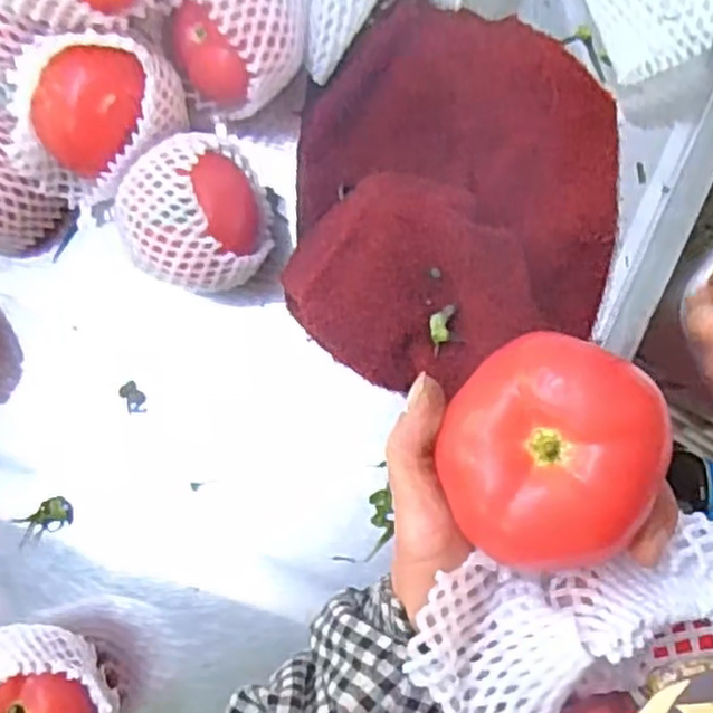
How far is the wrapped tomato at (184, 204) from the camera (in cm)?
43.3
